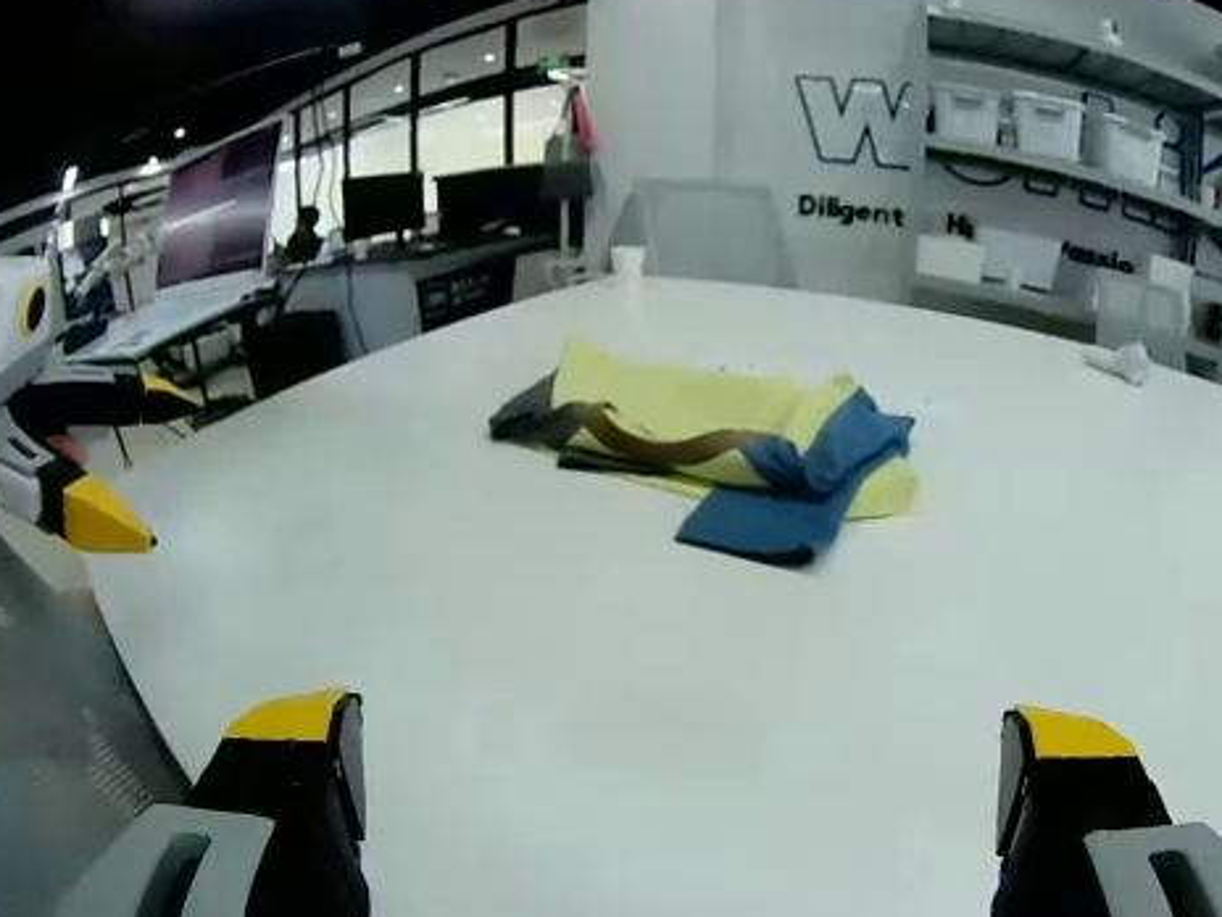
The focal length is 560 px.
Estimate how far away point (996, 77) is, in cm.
185.5
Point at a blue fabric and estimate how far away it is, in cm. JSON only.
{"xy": [783, 525], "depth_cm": 33.4}
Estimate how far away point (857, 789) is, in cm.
17.5
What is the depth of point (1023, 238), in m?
1.872
